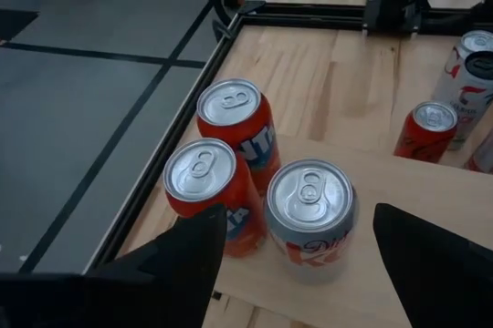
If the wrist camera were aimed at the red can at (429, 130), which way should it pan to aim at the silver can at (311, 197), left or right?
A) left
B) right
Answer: A)
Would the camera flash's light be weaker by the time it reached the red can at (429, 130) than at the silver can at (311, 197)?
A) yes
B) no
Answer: A)
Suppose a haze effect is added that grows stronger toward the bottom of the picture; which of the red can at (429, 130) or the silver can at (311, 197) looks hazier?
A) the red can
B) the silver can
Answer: B)
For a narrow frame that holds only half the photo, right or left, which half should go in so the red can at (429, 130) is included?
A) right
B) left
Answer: A)
